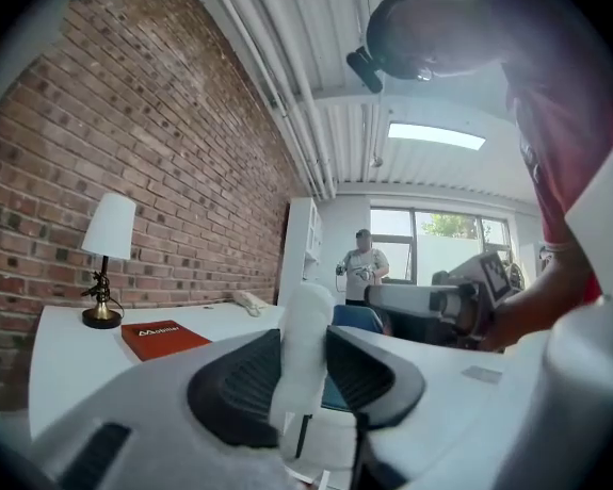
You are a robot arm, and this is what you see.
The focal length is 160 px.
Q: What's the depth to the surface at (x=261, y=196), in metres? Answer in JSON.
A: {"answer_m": 1.392}
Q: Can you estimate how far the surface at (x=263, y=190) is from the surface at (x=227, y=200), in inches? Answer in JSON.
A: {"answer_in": 19.6}
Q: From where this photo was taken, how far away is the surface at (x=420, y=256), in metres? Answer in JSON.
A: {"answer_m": 2.766}
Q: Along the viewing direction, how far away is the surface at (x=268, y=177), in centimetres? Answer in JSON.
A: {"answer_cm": 147.5}
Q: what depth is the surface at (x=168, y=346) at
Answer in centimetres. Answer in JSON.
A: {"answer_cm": 25.0}
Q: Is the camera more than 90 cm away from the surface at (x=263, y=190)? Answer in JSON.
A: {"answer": true}
